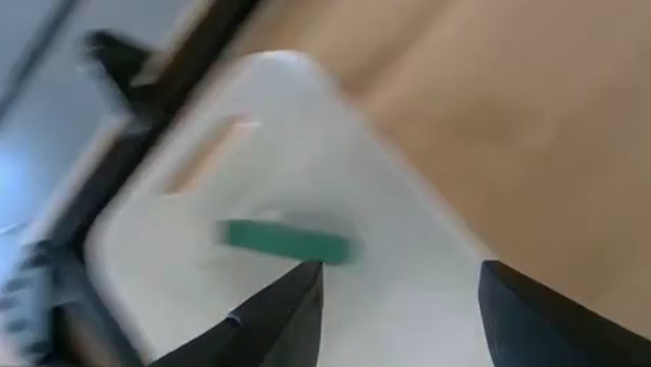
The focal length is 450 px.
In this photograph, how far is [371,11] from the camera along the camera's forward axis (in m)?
0.263

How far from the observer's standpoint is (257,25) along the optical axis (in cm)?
29.3

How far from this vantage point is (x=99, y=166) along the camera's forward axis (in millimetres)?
309

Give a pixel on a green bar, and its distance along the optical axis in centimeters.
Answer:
(289, 240), 24.7 centimeters

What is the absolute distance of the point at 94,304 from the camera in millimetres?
300

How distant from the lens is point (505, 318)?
8.7 cm

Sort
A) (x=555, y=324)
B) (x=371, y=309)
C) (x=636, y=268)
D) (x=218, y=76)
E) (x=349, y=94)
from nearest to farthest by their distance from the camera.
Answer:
(x=555, y=324) < (x=636, y=268) < (x=371, y=309) < (x=349, y=94) < (x=218, y=76)

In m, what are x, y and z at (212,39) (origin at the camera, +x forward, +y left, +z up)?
(0.290, 0.069, 0.088)

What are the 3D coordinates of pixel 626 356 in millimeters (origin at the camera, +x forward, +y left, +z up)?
(59, -43, -25)

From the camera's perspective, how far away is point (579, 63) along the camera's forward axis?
21.7cm

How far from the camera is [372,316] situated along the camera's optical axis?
244 mm

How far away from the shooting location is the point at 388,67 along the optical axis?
0.841 ft

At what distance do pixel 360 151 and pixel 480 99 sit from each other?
70 mm

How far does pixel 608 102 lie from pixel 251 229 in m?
0.194

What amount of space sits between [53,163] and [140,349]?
0.701 ft

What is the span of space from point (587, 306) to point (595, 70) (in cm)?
11.6

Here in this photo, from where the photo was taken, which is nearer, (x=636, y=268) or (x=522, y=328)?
(x=522, y=328)
